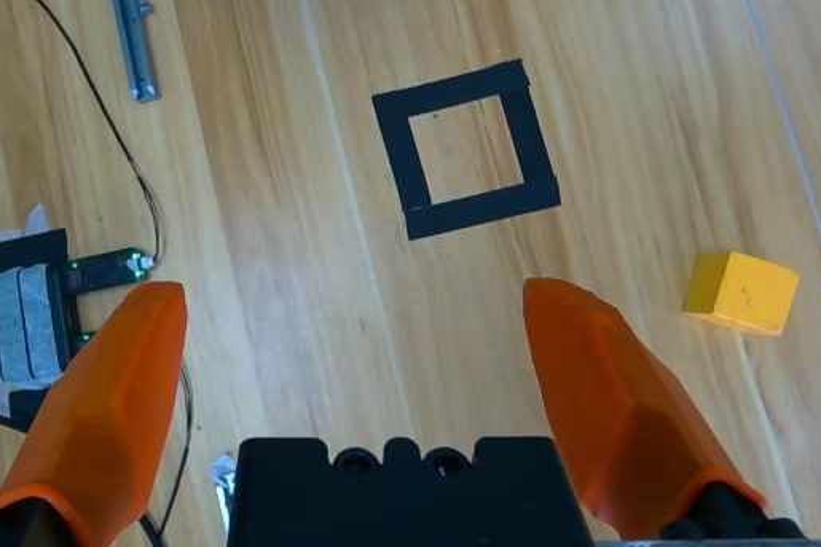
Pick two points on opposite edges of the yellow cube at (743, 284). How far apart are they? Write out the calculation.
Physical size ≈ 4.2 cm
Edges: (731, 326), (751, 257)
Size in pixels = √((751 - 731)² + (326 - 257)²) = 72 px
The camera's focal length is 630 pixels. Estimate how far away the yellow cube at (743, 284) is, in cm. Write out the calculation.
Depth = focal length · physical size / size in pixels = 630 · 4.2 / 72 = 36.8 cm
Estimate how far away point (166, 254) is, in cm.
42.5
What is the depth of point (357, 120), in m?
0.423
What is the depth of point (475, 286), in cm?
40.8
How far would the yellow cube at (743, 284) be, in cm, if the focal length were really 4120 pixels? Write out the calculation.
Depth = focal length · physical size / size in pixels = 4120 · 4.2 / 72 = 240.3 cm
